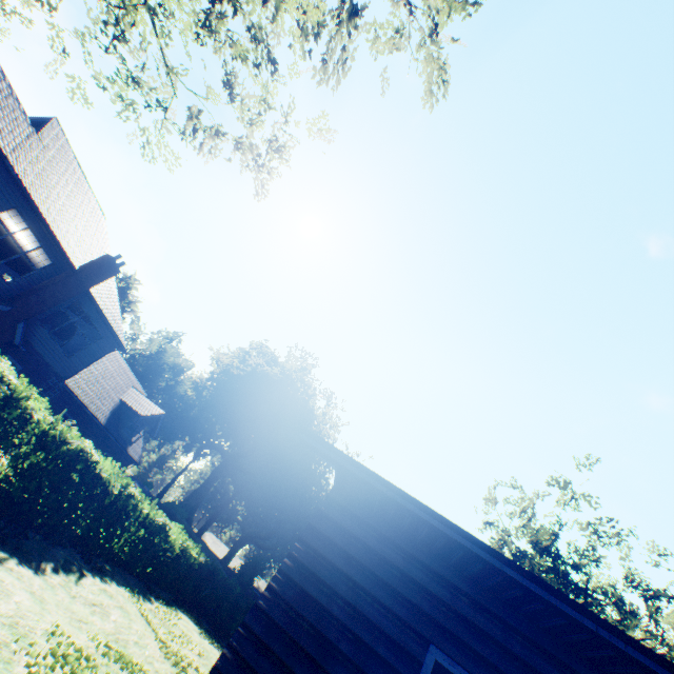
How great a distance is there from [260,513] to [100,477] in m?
56.0

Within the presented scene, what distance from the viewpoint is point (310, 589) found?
455 cm

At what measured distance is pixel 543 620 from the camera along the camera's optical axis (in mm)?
4160

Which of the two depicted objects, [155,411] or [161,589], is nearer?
[161,589]

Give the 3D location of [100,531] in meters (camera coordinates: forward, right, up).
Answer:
(12.60, -8.84, -7.27)

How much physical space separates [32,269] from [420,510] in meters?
28.0

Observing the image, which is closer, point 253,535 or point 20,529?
point 20,529

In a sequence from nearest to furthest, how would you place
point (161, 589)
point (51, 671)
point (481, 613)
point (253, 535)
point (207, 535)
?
point (481, 613) → point (51, 671) → point (161, 589) → point (253, 535) → point (207, 535)

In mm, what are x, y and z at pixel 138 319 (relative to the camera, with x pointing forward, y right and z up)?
(71688, -42228, 3696)

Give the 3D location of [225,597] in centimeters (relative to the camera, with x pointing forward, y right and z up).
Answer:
(2216, -730, -1714)

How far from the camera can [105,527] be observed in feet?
41.2

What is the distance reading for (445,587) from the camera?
4.59m

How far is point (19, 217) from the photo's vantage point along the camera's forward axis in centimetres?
1638

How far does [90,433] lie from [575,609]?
85.4ft

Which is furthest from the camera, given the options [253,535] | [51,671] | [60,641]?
[253,535]

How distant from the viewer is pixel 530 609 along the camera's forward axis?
13.7 ft

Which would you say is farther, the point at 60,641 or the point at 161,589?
the point at 161,589

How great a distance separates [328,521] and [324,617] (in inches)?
44.3

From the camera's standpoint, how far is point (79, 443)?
10094mm

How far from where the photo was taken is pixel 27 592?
23.1 feet

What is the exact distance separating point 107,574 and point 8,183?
616 inches

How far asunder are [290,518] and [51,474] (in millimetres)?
53079

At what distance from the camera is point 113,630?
885 cm
